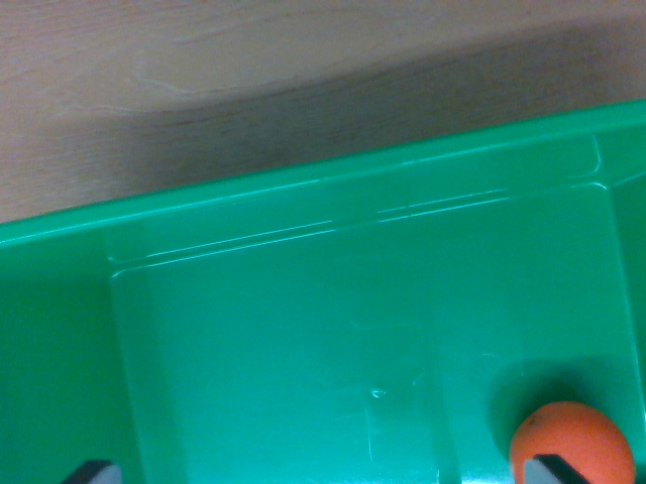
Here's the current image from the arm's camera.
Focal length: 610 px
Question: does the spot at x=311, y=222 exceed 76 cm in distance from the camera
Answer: no

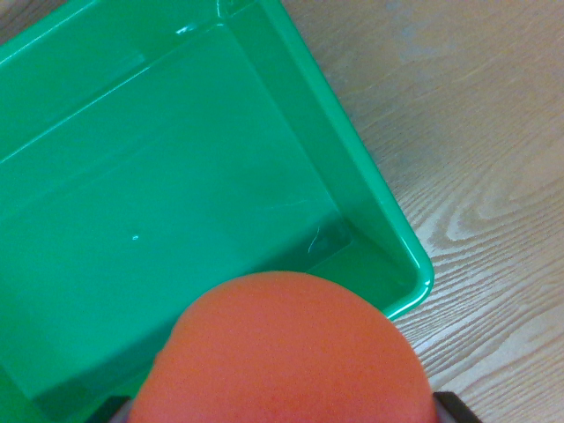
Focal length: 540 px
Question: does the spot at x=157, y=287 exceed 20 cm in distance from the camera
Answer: yes

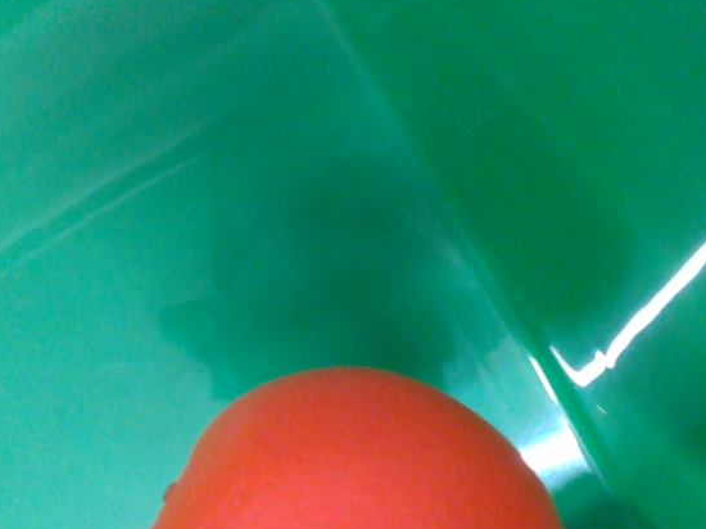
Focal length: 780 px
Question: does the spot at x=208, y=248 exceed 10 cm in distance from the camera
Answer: yes

